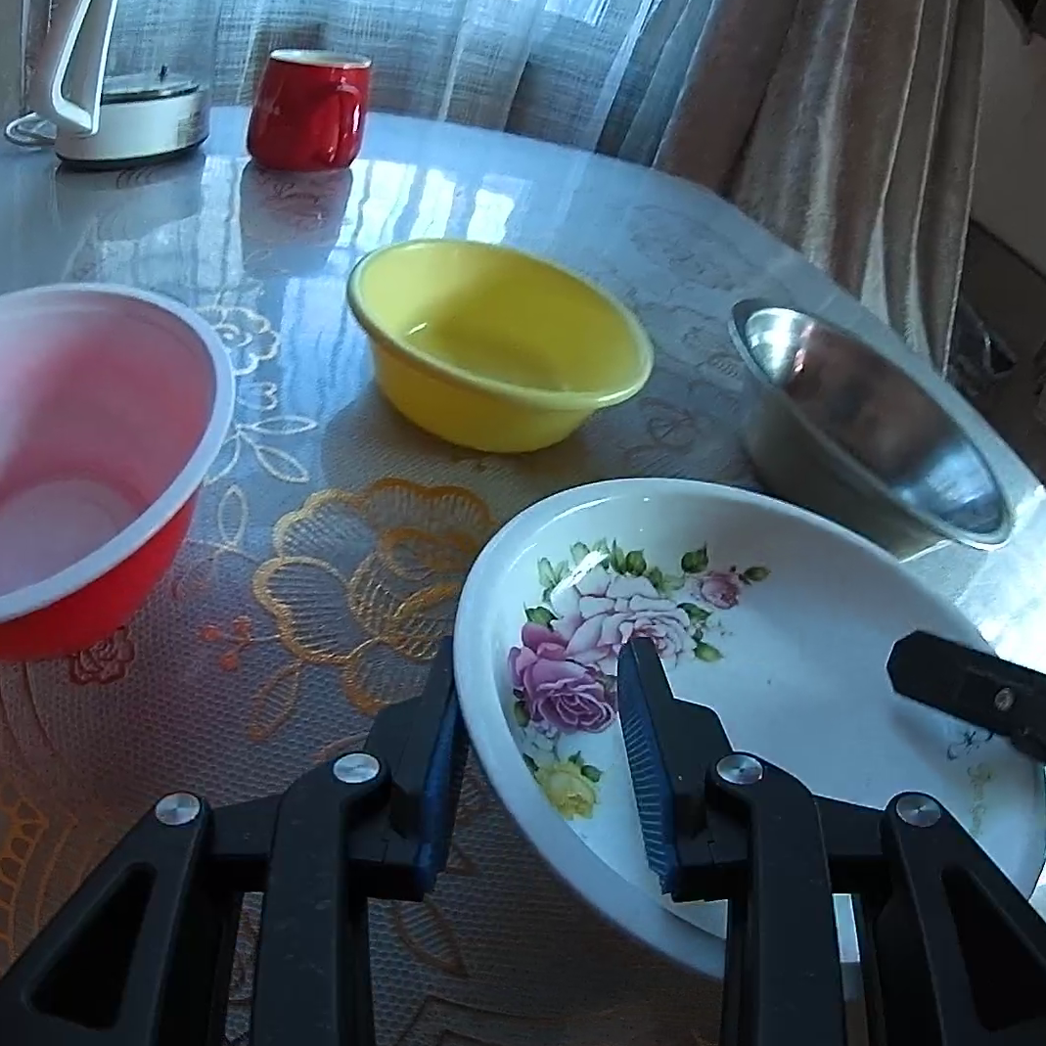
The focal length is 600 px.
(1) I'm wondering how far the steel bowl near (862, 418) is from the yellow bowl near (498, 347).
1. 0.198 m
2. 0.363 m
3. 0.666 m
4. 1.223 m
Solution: 1
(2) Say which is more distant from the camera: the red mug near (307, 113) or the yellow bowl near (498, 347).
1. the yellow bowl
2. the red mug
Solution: 2
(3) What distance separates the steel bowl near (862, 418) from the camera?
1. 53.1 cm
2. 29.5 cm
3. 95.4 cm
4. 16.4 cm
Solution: 2
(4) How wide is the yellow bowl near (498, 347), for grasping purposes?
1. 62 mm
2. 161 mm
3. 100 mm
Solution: 3
